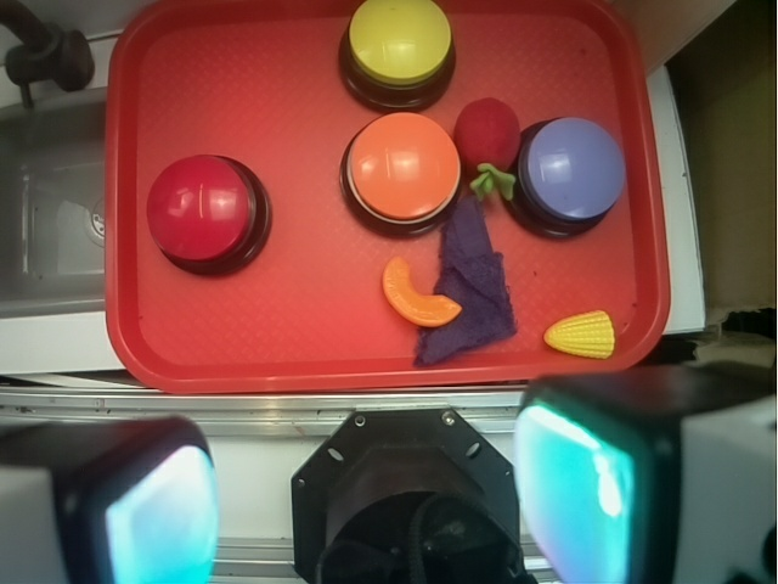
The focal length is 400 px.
<question>Quick one: is the orange button at (401, 167) under 5 cm wide?</question>
<answer>no</answer>
<question>How far are the purple cloth at (471, 282) and the small glossy orange crescent wedge at (418, 297) from each other, in centimetres? Leave out the unit.</question>
<answer>3.7</answer>
<question>How far away from the viewer does the red tray at (280, 316) sit, in centimetres? Leave out the unit.</question>
<answer>29.3</answer>
